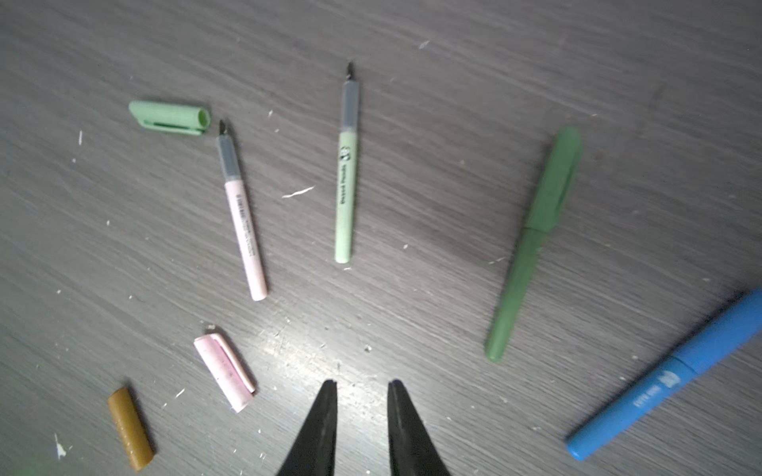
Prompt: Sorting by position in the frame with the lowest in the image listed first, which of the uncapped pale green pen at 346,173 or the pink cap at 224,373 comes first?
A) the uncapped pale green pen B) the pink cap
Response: B) the pink cap

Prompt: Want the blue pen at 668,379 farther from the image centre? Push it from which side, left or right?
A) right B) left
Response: B) left

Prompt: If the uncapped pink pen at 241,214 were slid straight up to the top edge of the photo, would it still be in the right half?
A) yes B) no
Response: B) no

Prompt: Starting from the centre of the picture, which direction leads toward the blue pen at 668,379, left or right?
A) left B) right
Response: B) right

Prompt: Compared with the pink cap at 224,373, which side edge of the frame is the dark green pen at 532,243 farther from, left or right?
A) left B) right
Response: A) left

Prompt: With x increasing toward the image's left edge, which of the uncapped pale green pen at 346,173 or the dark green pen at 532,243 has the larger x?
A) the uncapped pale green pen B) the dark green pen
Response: A) the uncapped pale green pen

